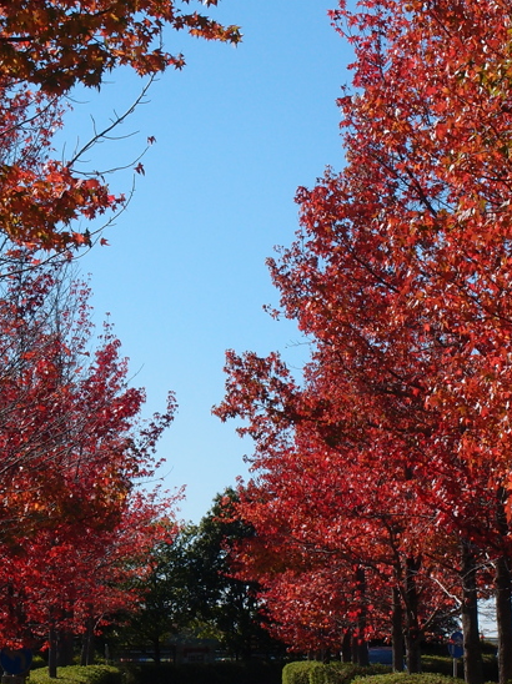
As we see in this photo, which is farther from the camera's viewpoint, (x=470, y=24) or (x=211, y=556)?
(x=211, y=556)

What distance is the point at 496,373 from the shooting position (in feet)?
36.5

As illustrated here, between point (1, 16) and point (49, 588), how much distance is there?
59.5 feet

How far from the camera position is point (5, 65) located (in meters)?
7.42

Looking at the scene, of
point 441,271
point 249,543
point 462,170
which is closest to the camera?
point 462,170

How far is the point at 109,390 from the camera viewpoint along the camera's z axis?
25.2 m

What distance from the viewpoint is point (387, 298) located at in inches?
670

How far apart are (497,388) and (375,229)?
6754mm

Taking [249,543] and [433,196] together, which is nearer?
[433,196]

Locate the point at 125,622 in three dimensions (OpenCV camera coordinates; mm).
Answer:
(-7177, 15430, 64378)

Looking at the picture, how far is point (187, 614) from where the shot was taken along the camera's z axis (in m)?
69.4

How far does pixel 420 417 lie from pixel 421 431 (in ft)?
0.79

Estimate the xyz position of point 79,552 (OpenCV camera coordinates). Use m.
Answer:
(-3.99, 4.75, 26.51)

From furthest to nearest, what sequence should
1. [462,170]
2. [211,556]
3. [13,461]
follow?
[211,556] > [13,461] > [462,170]

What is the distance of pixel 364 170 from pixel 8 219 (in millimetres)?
9075

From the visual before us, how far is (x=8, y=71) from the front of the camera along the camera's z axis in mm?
7571

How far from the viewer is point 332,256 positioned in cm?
1769

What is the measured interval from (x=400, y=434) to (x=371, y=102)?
186 inches

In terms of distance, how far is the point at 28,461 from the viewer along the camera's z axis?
16.0 meters

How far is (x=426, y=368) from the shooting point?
16.7 metres

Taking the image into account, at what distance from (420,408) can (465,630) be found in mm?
5572

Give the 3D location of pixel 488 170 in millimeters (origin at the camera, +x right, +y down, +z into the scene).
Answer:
(2108, -1544, 11131)

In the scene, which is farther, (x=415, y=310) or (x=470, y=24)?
(x=415, y=310)
